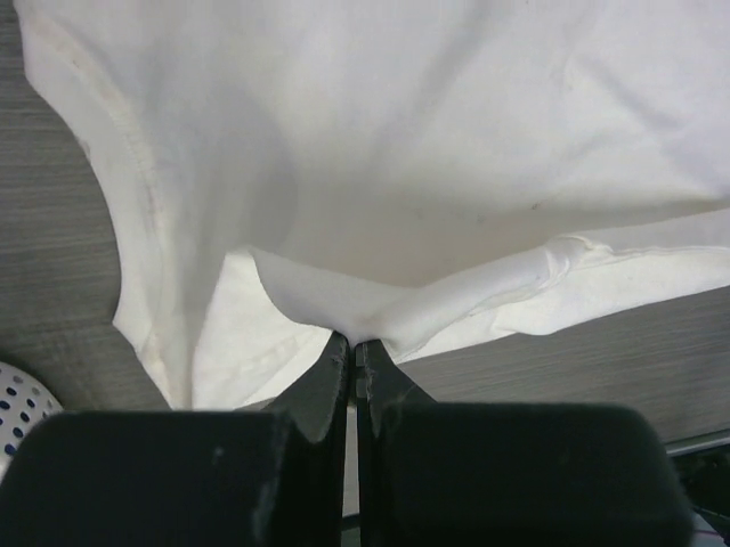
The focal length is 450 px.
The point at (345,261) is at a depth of 28.1 cm.
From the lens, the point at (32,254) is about 23.4 cm away.
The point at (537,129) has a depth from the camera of 27.2 cm.
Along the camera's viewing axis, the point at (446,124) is 25.7 cm out.
